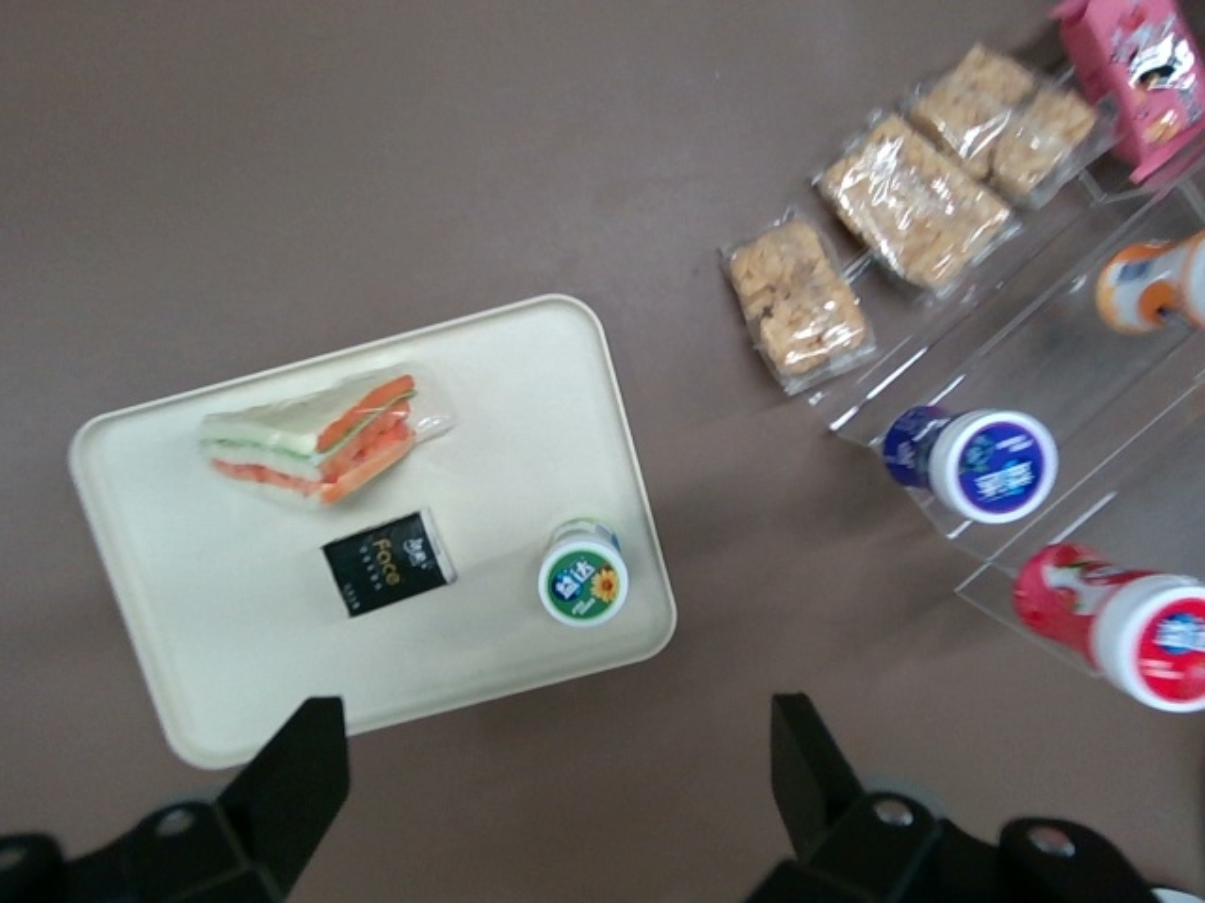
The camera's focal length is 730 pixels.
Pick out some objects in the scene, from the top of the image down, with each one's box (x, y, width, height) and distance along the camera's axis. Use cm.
- pink snack package: [1052, 0, 153, 182], 42.5 cm
- orange and white bottle: [1096, 231, 109, 102], 38.2 cm
- white tray: [70, 295, 606, 473], 52.0 cm
- wrapped sandwich: [200, 369, 252, 137], 40.7 cm
- blue bottle white cap: [928, 410, 130, 115], 34.3 cm

